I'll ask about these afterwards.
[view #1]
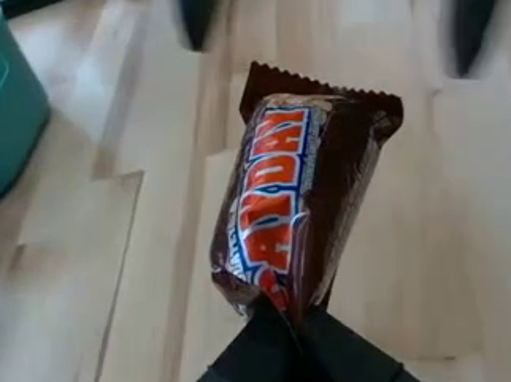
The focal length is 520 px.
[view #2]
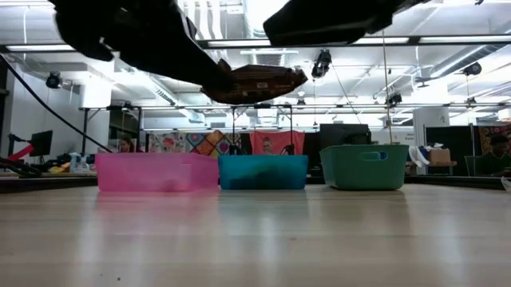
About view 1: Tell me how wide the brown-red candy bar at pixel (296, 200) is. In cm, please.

~2.9 centimetres

